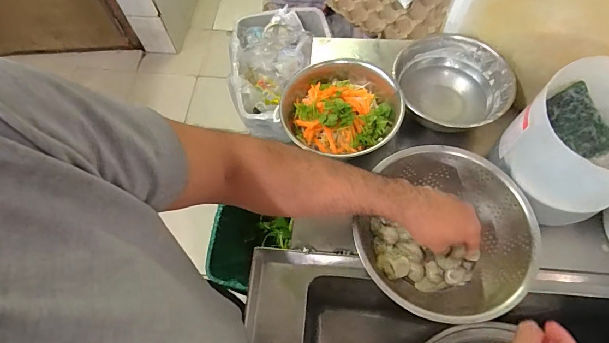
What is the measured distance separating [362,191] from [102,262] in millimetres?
248

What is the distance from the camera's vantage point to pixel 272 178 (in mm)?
356

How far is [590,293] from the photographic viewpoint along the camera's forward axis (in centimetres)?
47.1

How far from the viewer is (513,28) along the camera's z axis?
51.9cm

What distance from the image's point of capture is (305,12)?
1.130 m

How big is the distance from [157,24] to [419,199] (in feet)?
5.062

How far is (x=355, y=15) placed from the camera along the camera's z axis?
0.828 m

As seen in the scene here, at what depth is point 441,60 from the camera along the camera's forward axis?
58.5cm

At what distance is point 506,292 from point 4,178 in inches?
18.08

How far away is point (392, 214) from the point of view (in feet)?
1.286

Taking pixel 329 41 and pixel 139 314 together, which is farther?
pixel 329 41

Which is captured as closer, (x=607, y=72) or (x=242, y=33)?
(x=607, y=72)

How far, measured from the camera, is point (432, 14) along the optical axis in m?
0.786

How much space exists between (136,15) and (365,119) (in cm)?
140.0

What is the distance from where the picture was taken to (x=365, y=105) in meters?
0.533

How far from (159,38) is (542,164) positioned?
1.634m

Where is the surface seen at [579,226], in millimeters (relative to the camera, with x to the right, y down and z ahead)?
(373, 74, 498)

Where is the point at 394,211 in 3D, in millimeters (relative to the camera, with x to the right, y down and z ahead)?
(96, 42, 389)

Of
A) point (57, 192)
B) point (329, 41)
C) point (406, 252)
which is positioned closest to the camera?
point (57, 192)

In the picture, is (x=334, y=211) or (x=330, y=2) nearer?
(x=334, y=211)

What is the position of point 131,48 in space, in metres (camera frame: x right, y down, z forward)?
(-0.792, -0.562, 1.681)

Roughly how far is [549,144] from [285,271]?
346mm

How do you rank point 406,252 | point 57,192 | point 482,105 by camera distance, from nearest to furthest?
point 57,192, point 406,252, point 482,105
